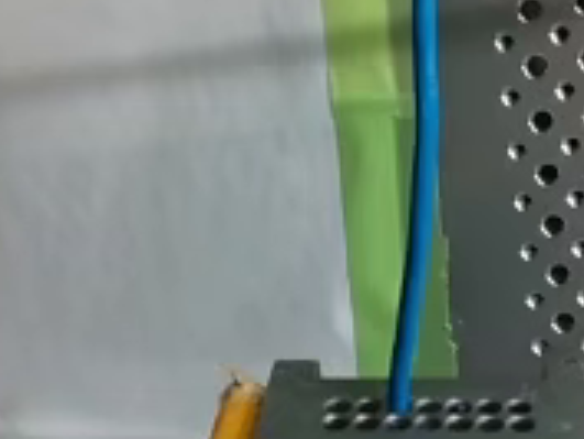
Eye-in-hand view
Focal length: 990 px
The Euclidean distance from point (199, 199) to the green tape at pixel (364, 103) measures 0.090 m.
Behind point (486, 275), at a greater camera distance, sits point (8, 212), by 0.098 m.
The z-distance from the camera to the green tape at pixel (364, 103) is 0.383 m.
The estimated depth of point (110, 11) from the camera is 0.422 m.
